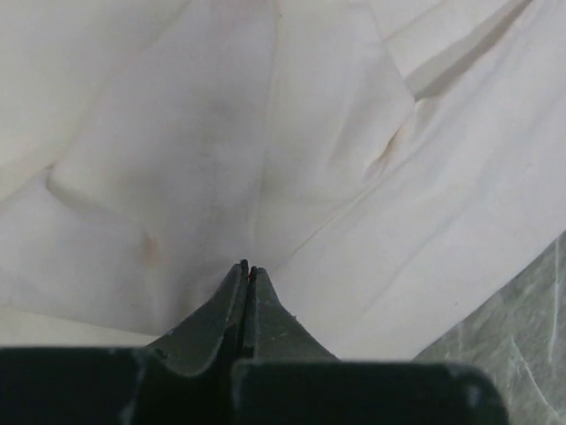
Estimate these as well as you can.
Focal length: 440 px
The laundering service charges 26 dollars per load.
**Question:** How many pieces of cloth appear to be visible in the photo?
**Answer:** One.

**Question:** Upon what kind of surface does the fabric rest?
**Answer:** On a grey, marbled surface.

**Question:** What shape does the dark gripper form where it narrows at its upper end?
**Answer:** It narrows upward to a pointed, roughly triangular tip.

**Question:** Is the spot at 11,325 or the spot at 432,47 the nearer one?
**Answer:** the spot at 11,325

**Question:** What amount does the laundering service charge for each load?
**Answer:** The laundering service charges 26 dollars per load.

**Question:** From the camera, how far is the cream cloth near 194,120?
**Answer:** 14.9 cm

